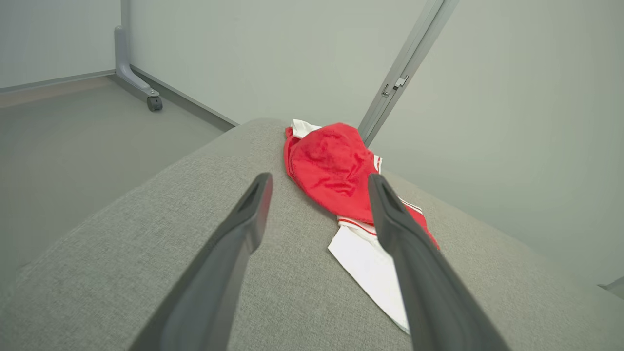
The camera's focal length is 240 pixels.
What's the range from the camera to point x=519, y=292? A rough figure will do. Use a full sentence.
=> The camera sees point x=519, y=292 at a depth of 32 cm.
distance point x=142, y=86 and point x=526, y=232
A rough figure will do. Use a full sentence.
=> The distance separating point x=142, y=86 and point x=526, y=232 is roughly 143 cm.
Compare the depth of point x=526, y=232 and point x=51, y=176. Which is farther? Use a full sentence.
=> Depth comparison of point x=526, y=232 and point x=51, y=176: the farther is point x=526, y=232.
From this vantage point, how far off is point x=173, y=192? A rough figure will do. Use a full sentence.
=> Seen from the camera, point x=173, y=192 lies at a depth of 28 cm.
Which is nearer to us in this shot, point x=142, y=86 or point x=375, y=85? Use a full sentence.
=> The nearer to the camera, of point x=142, y=86 and point x=375, y=85, is point x=375, y=85.
